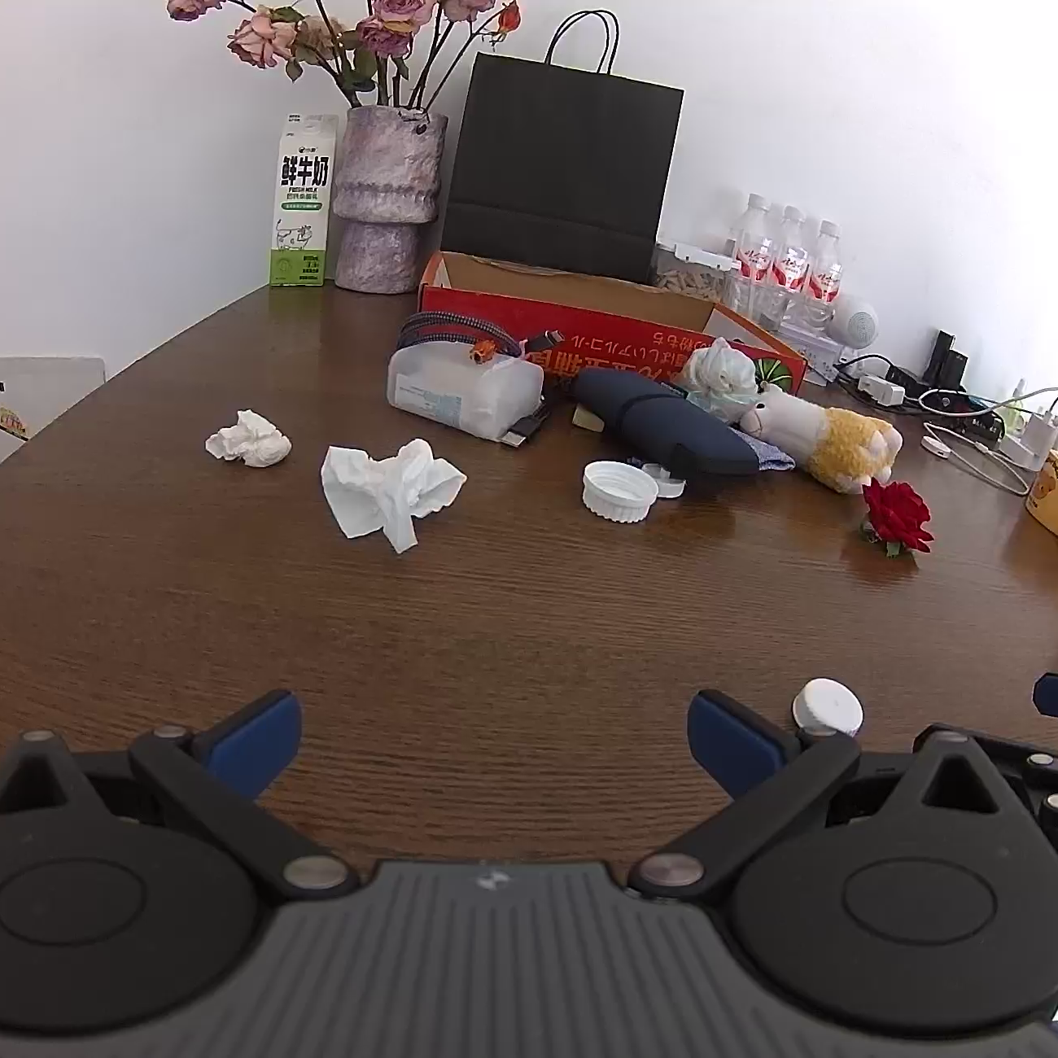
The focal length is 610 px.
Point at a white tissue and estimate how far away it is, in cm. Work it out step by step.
Pixel: (371, 494)
Endpoints: (342, 531), (421, 439)
Size in pixels = √((421 - 342)² + (531 - 439)²) = 121 px
Real size ≈ 5.7 cm
Distance from the camera = focal length × real size / size in pixels = 610 × 5.7 / 121 = 28.7 cm
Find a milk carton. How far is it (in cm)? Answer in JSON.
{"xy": [303, 177], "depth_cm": 61.9}
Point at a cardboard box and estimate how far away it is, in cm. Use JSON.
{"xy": [620, 325], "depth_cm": 43.1}
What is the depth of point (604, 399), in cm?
37.7
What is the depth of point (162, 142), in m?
0.646
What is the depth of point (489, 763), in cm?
18.0
